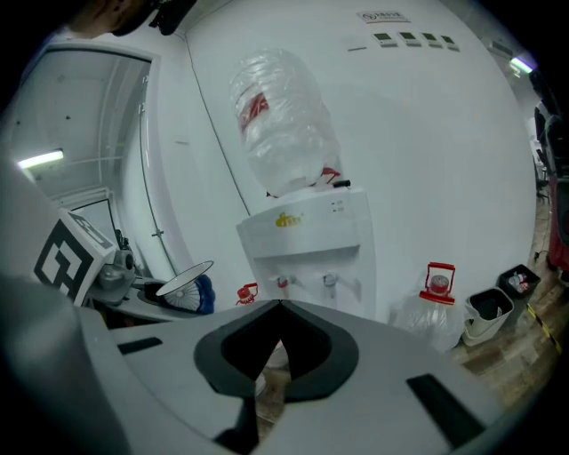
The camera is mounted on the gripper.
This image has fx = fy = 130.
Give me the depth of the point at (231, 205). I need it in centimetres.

62.7 centimetres, roughly.

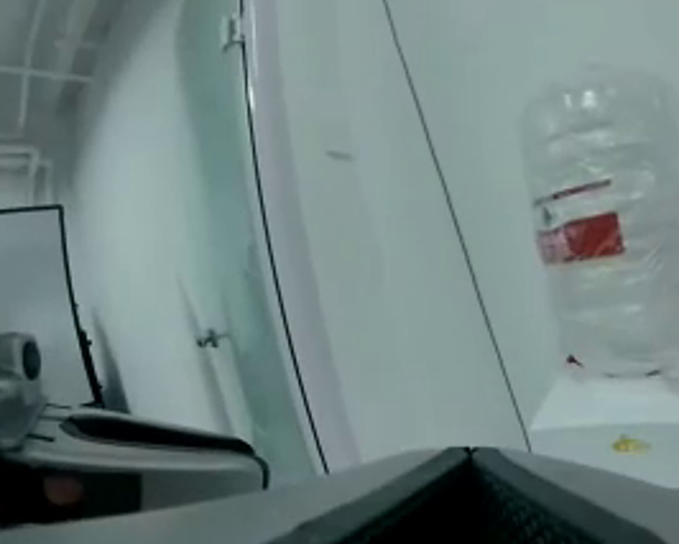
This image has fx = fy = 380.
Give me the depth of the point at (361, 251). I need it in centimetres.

94.6 centimetres, roughly.

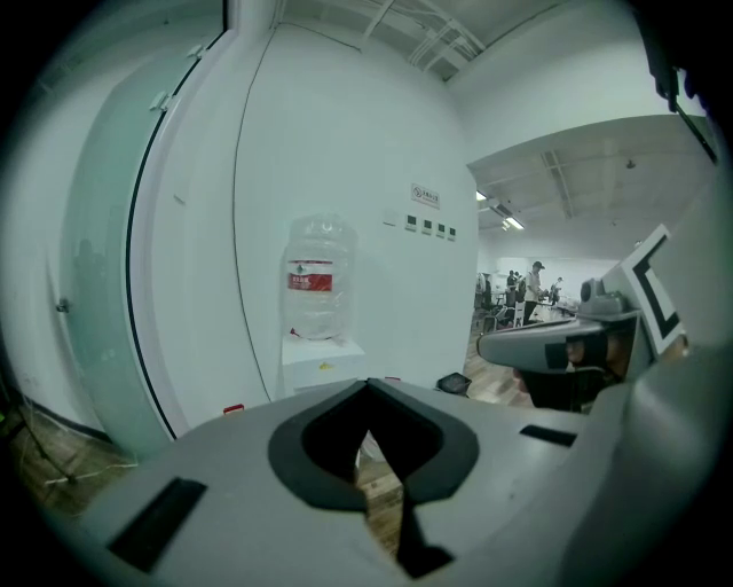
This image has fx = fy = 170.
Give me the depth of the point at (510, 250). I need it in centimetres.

445.2 centimetres, roughly.

